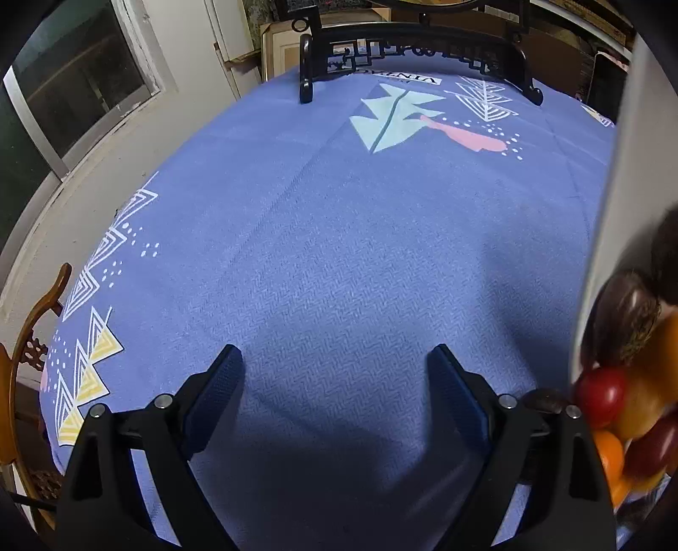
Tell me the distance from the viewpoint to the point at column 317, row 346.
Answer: 12.6 centimeters
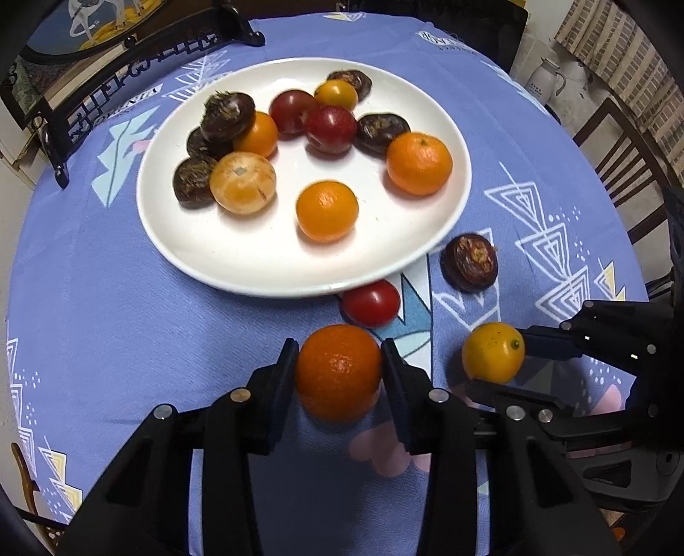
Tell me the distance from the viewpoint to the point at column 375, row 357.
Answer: 10.5 centimeters
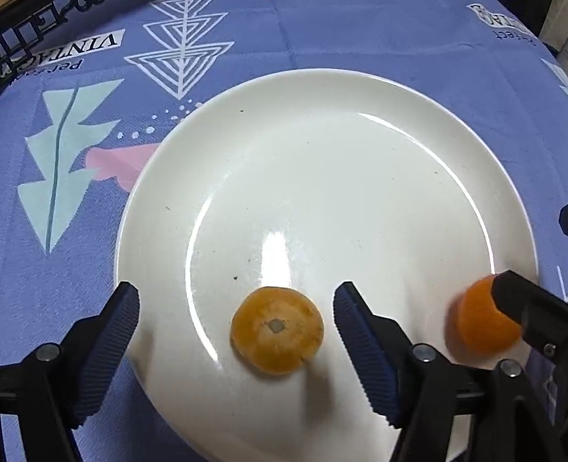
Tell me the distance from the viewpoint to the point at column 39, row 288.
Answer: 17.1 centimeters
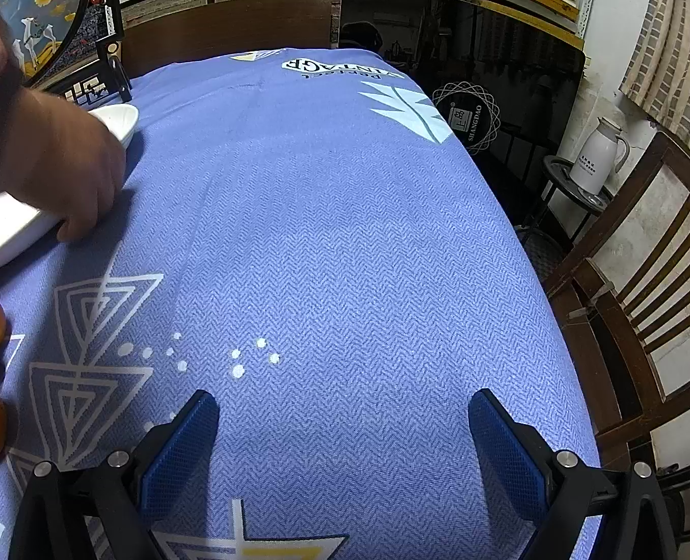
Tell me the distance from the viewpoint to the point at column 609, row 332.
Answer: 42.6 centimeters
